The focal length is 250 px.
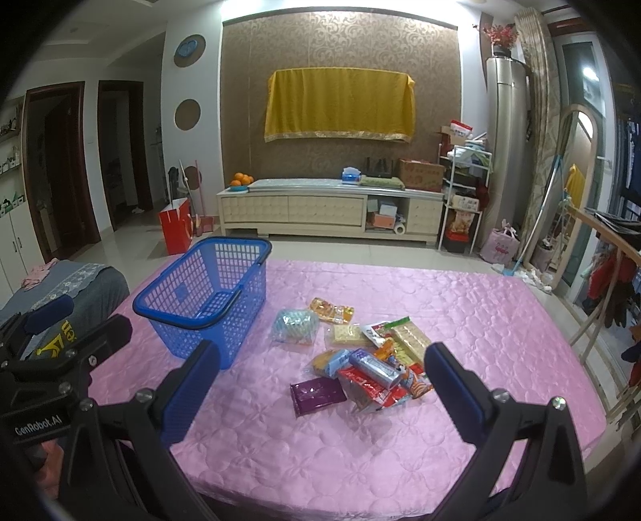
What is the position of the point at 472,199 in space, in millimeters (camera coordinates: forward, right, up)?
(1496, 1109, 527)

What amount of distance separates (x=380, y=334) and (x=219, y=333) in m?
0.28

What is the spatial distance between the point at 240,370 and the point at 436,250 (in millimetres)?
1758

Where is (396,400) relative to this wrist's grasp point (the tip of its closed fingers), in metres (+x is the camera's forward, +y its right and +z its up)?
(0.146, 0.095, -0.129)

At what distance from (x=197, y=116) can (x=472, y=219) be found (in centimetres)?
249.9

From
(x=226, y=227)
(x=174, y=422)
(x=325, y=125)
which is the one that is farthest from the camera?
(x=226, y=227)

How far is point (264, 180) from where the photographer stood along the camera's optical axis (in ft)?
6.22

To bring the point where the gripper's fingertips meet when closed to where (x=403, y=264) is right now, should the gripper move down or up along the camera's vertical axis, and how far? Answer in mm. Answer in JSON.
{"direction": "up", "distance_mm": 86}

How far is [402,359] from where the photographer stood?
0.38 metres

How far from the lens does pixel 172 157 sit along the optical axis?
1.87m

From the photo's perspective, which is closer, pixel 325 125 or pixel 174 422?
pixel 174 422

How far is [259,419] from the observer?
29.6 cm

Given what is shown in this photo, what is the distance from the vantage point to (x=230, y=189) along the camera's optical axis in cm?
178.4

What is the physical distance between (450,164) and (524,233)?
84.5cm

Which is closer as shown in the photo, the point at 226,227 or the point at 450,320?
the point at 450,320

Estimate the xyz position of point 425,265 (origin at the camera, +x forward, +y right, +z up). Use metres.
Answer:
(1.557, 0.701, 0.040)

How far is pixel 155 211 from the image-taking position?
2.81m

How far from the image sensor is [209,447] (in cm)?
24.5

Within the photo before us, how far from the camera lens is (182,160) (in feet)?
6.19

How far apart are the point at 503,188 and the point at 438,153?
0.63 metres

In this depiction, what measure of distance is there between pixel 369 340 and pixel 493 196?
5.905 ft

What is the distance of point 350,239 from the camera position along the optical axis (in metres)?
1.87

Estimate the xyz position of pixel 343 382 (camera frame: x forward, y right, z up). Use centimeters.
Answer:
(35.9, 3.5, -17.5)

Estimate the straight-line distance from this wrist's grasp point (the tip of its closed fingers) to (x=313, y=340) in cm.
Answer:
31.8

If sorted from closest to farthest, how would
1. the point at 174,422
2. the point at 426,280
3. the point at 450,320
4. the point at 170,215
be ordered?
the point at 174,422 → the point at 450,320 → the point at 426,280 → the point at 170,215

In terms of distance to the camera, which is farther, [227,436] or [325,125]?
[325,125]

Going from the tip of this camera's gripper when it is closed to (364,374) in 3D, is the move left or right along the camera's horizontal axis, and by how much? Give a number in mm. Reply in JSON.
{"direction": "right", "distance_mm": 59}
